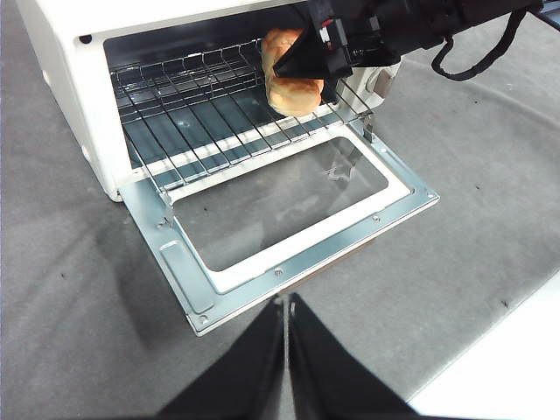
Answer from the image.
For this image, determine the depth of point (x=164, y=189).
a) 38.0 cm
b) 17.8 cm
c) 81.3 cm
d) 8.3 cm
a)
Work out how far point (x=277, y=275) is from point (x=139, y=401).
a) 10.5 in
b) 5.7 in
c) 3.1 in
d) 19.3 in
b)
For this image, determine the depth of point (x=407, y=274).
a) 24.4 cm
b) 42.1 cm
b)
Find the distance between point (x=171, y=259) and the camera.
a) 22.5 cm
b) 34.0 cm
b)
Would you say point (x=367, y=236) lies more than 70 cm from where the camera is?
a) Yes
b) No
b)
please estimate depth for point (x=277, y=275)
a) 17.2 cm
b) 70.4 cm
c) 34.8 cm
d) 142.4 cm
c)
